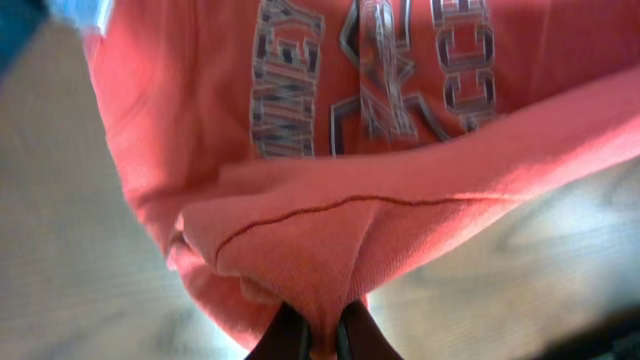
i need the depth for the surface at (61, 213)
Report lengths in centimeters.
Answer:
20.1 cm
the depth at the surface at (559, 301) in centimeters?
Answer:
36.2 cm
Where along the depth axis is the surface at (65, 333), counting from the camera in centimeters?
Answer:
21.8 cm
